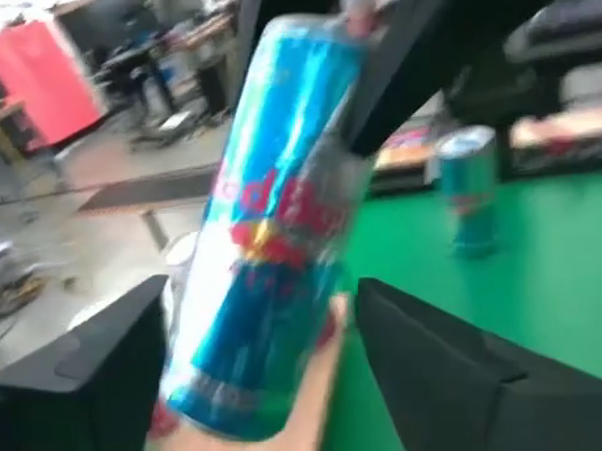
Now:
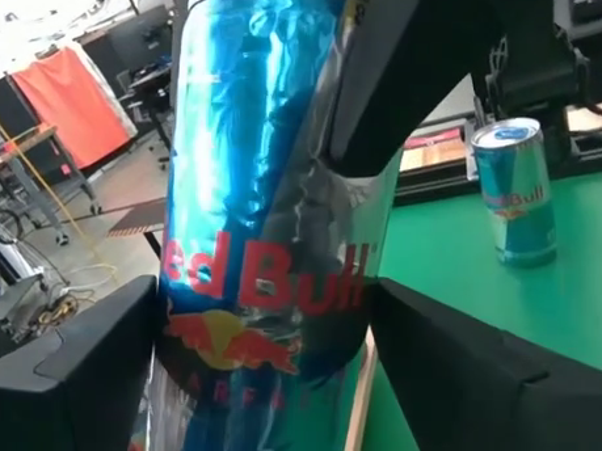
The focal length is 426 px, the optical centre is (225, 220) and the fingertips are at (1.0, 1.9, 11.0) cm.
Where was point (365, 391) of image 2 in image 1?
[334, 359]
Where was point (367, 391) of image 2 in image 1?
[337, 360]
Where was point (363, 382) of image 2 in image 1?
[336, 351]
